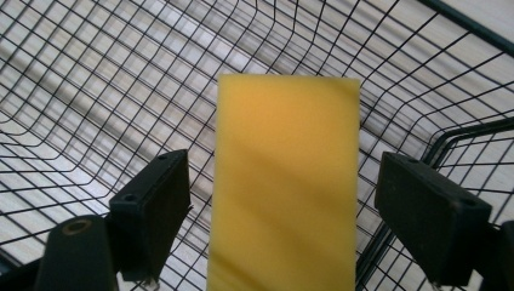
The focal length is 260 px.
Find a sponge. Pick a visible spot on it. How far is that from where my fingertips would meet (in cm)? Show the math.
Where the fingertips would meet: at (277, 160), depth ≈ 11.2 cm
Sponge: at (283, 245), depth ≈ 11.8 cm
Forward = object depth − fingertip depth = 11.8 − 11.2 = 0.6 cm
Right of the fingertips ≈ 0.3 cm
Down from the fingertips ≈ 3.8 cm
Distance = √(forward² + right² + down²) = √(0.6² + 0.3² + 3.8²) = 3.9 cm
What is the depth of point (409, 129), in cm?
15.8
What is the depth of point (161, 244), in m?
0.072
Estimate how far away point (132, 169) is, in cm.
16.0
